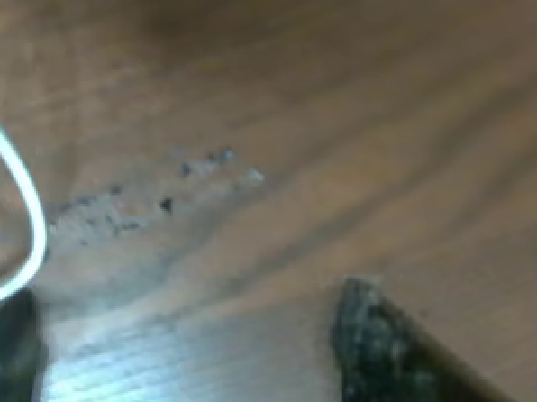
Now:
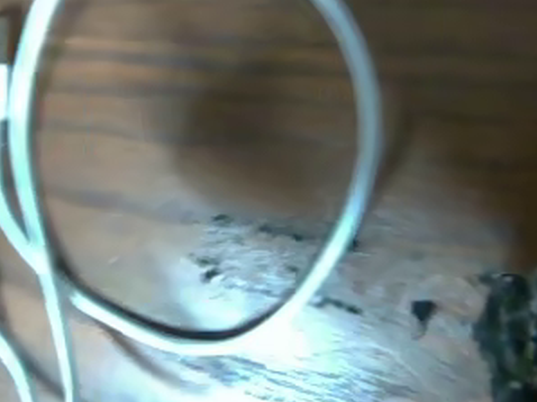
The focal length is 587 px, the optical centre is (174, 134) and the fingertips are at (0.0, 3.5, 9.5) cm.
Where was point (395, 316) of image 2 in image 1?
[156, 216]
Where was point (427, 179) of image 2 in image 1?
[137, 137]
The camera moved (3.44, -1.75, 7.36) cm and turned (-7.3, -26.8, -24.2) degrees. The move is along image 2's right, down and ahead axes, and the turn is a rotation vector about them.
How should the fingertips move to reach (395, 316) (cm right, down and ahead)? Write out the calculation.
In image 1: (156, 216)
Lens distortion: small
With the camera's turn undone = (156, 216) rotated by (7.3, 26.8, 24.2) degrees = (418, 191)
Parallax in y = 191 − 316 = -125 px
Pixels from centre = 191 − 134 = 57 px
Depth = (focal length × move down − pixels from centre × move ahead) / parallax = (587 × (-1.75) − 57 × 7.36) / (-125) = (-1027.25 − 419.52) / (-125) = -1446.77 / (-125) = 11.6 cm
Right of the camera = (x − centre x) × depth / focal length = (395 − 174) × 11.6 / 587 = 4.4 cm
Down from the camera = (y − centre y) × depth / focal length = (316 − 134) × 11.6 / 587 = 3.6 cm
From the fingertips = (right, down, depth) − fingertips = (4.4, 3.6, 11.6) − (0.0, 3.5, 9.5) = (4.4, 0.1, 2.1) cm
Is that point where the fingertips would close? no
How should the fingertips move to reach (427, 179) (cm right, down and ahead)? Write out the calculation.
In image 1: (137, 137)
Lens distortion: small
With the camera's turn undone = (137, 137) rotated by (7.3, 26.8, 24.2) degrees = (437, 105)
Parallax in y = 105 − 179 = -74 px
Pixels from centre = 105 − 134 = -29 px
Depth = (focal length × move down − pixels from centre × move ahead) / parallax = (587 × (-1.75) − (-29) × 7.36) / (-74) = (-1027.25 − (-213.44)) / (-74) = -813.81 / (-74) = 11.0 cm
Right of the camera = (x − centre x) × depth / focal length = (427 − 174) × 11.0 / 587 = 4.7 cm
Down from the camera = (y − centre y) × depth / focal length = (179 − 134) × 11.0 / 587 = 0.8 cm
From the fingertips = (right, down, depth) − fingertips = (4.7, 0.8, 11.0) − (0.0, 3.5, 9.5) = (4.7, -2.7, 1.5) cm
Is that point where the fingertips would close? no
